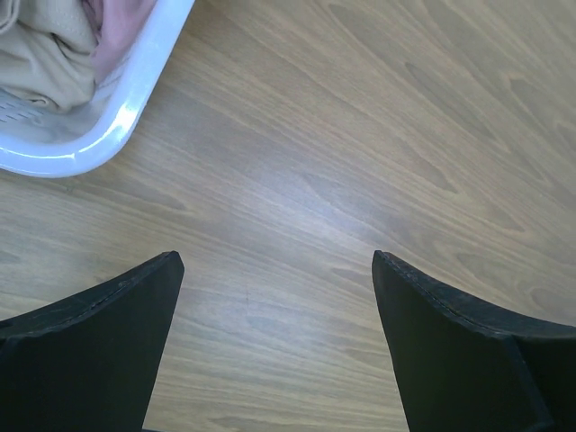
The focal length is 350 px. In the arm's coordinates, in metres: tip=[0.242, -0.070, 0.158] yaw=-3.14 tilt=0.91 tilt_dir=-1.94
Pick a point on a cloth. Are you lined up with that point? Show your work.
Cloth: at (47, 47)
Where the gripper would land, going straight down: (206, 230)
Gap right in the image: about -0.096 m
Gap up in the image: about 0.109 m
Image right, in the arm's axes = (cos(yaw), sin(yaw)) = (cos(-3.14), sin(-3.14)) = (-1.000, -0.002)
Image up, in the arm's axes = (-sin(yaw), cos(yaw)) = (0.002, -1.000)
Move = gap right * image right + gap up * image up = -0.096 * (-1.000, -0.002) + 0.109 * (0.002, -1.000) = (0.096, -0.109) m
Target = tip + move = (0.242, -0.070) + (0.096, -0.109) = (0.338, -0.179) m
Length of the move = sqrt(0.096^2 + (-0.109)^2) = 0.145 m
Lined up (within 0.02 m)? 0.145 >= 0.02, so no
